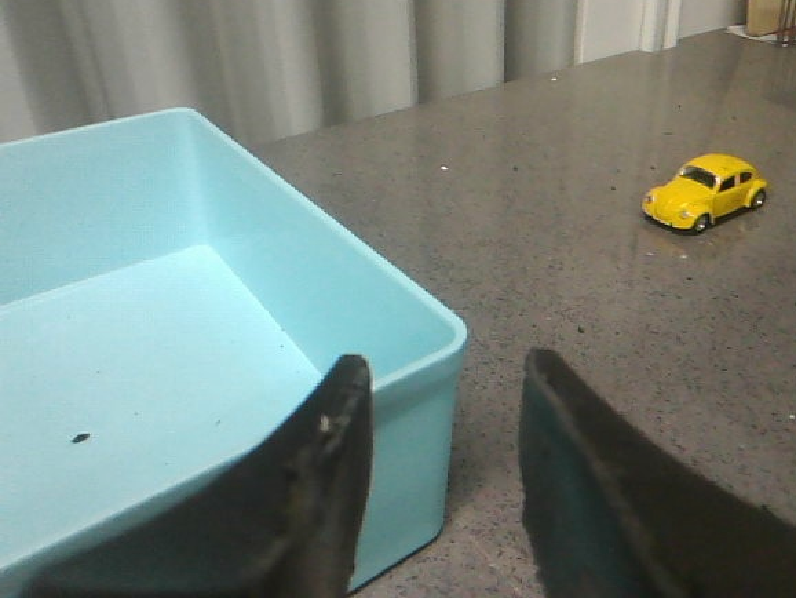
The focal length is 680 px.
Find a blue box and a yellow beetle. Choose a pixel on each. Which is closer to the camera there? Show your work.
Blue box: at (182, 295), depth ≈ 43.2 cm
Yellow beetle: at (714, 185), depth ≈ 51.1 cm
Depths: 43.2 < 51.1
Closer to the camera: blue box
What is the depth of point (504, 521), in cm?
29.5
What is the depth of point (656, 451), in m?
0.080
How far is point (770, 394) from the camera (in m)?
0.360
